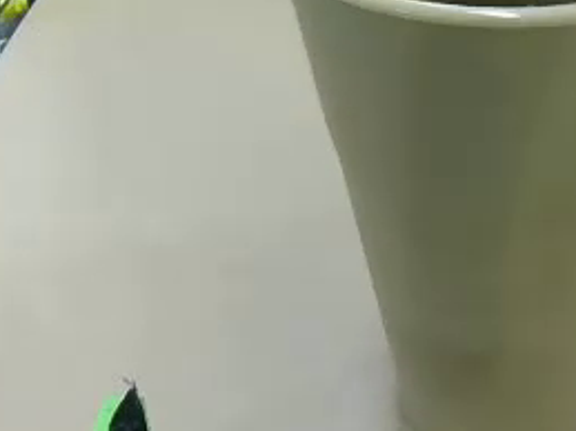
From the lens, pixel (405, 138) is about 133 mm away.
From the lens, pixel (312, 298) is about 284 mm away.
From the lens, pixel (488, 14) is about 107 mm away.
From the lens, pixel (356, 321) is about 274 mm away.
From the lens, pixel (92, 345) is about 286 mm away.
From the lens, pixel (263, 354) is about 271 mm away.
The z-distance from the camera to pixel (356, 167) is 153 mm.
